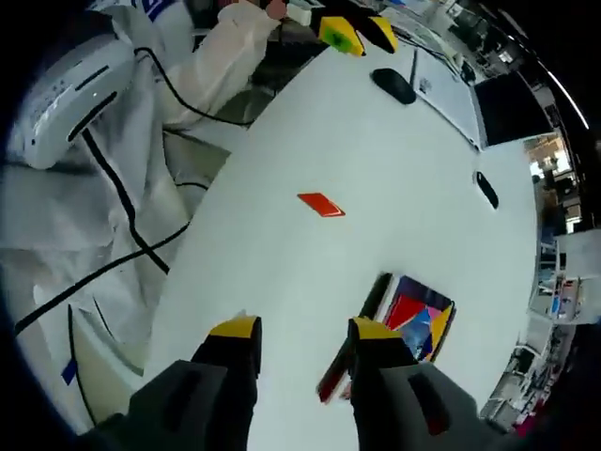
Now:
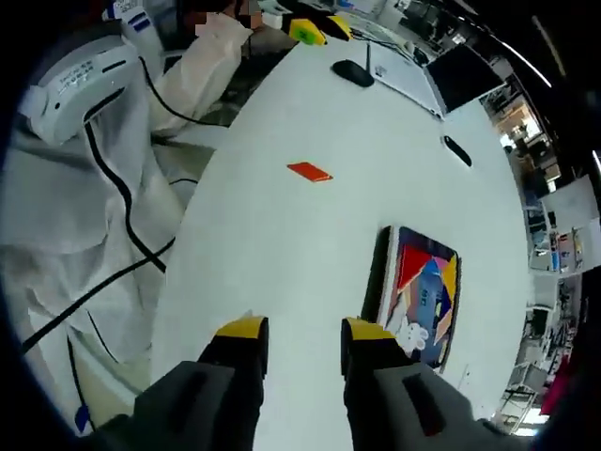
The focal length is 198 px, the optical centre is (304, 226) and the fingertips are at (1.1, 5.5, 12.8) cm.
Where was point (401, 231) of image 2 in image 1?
[401, 281]
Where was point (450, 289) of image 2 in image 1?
[435, 337]
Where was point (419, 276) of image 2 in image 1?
[407, 324]
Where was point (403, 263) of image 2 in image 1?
[394, 312]
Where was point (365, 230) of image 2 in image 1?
[365, 274]
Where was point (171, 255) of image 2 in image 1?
[174, 259]
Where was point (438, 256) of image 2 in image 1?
[432, 306]
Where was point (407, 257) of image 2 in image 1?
[399, 307]
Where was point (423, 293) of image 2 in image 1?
[406, 339]
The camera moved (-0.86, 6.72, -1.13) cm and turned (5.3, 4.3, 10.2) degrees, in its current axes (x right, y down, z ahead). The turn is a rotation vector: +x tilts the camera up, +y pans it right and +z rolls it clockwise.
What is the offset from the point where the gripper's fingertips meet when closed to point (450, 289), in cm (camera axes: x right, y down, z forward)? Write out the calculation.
In image 1: (435, 337)
Lens distortion: too large to triangulate
Estimated depth: about 24.5 cm
Right of the camera: about 23.7 cm
Down from the camera: about 10.2 cm
Offset = (right, down, depth) - fingertips = (23.7, 10.2, 24.5) - (1.1, 5.5, 12.8) = (22.6, 4.7, 11.7) cm
Between the fingers? no
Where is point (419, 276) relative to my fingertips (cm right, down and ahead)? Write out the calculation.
In image 1: (407, 324)
Lens distortion: too large to triangulate
Estimated depth: about 23.6 cm
Right of the camera: about 16.0 cm
Down from the camera: about 6.9 cm
Offset = (right, down, depth) - fingertips = (16.0, 6.9, 23.6) - (1.1, 5.5, 12.8) = (14.9, 1.4, 10.8) cm
Between the fingers? no
